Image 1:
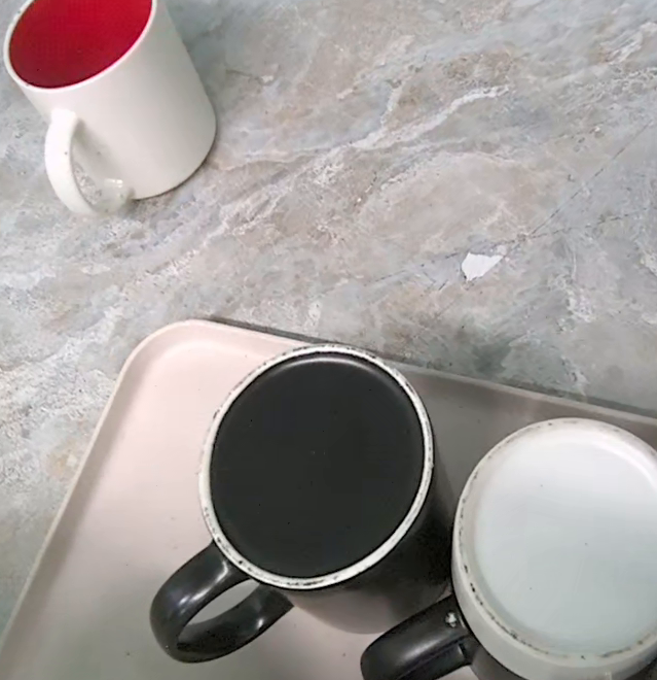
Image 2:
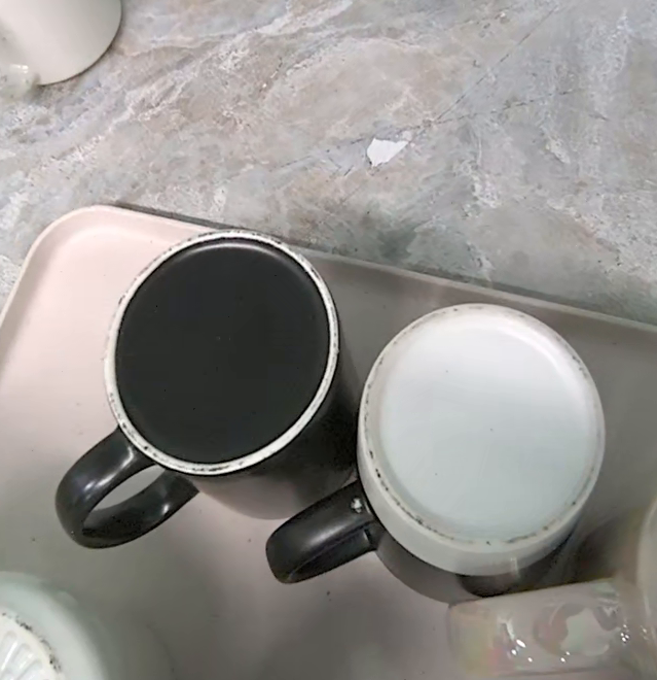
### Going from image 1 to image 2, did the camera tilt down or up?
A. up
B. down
B

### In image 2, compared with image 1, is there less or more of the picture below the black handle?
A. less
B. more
B

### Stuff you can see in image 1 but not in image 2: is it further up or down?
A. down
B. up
B

